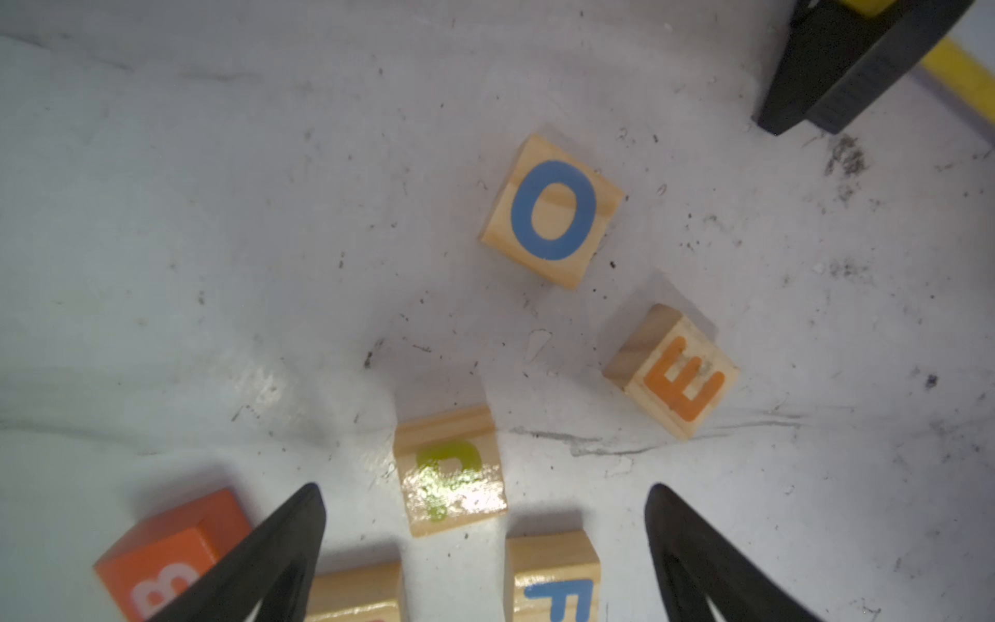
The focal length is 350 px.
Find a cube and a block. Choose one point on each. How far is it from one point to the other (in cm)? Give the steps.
Cube: at (447, 456), depth ≈ 10.2 cm
Block: at (557, 201), depth ≈ 9.4 cm
Gap across the image ≈ 7.4 cm
Depth gap = 10.2 - 9.4 = 0.8 cm
Distance = sqrt(gap across the image^2 + depth gap^2) = sqrt(7.4^2 + 0.8^2) = 7.4 cm
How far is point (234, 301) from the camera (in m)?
0.099
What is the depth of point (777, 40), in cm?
11.0
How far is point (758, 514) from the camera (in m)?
0.142
